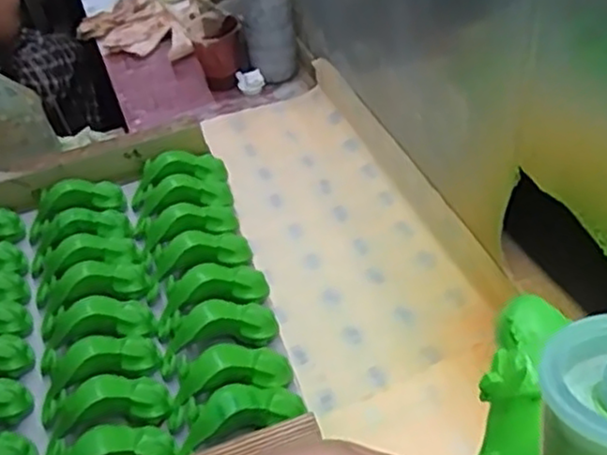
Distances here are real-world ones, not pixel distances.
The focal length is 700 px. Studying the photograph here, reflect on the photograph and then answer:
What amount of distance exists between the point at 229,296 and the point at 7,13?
78.8cm

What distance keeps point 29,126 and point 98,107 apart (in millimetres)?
782

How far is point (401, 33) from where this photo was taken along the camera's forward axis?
2.475 ft

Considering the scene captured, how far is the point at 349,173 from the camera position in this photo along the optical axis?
735 millimetres

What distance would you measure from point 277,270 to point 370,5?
1.086 ft

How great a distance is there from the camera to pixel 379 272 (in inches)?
25.16

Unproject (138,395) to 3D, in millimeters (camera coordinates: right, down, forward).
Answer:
(-122, 125, 523)

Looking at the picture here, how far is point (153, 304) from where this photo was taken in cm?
63.4

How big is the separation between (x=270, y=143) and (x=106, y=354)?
0.332 metres

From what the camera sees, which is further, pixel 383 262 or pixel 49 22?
pixel 49 22

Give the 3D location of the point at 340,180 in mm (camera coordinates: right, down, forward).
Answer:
(38, -49, 729)

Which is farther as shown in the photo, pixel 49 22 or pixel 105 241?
pixel 49 22

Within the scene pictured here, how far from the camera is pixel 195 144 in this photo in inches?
28.69

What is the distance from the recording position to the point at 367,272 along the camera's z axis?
0.639 m

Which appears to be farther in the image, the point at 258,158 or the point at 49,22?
the point at 49,22

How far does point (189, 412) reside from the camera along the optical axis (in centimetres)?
53.3

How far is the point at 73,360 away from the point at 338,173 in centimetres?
32.7

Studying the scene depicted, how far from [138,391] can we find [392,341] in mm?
207

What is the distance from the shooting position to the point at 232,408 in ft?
1.628

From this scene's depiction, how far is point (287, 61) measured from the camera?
852 mm

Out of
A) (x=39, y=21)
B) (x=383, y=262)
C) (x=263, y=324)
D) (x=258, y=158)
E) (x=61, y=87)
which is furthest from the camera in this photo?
(x=39, y=21)

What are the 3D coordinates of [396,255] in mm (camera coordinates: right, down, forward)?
(86, 26, 648)

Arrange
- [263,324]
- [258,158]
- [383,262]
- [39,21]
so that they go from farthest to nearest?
[39,21]
[258,158]
[383,262]
[263,324]
